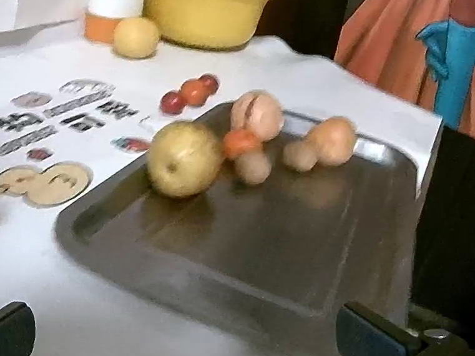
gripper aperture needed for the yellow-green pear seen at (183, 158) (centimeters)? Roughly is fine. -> About 5 centimeters.
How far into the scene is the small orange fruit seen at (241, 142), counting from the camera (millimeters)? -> It's roughly 377 millimeters from the lens.
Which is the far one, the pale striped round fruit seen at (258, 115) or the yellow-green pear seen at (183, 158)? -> That's the pale striped round fruit.
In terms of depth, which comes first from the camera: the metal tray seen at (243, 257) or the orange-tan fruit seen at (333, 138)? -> The metal tray sits closer.
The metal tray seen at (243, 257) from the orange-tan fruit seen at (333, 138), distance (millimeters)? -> It comes to 161 millimeters.
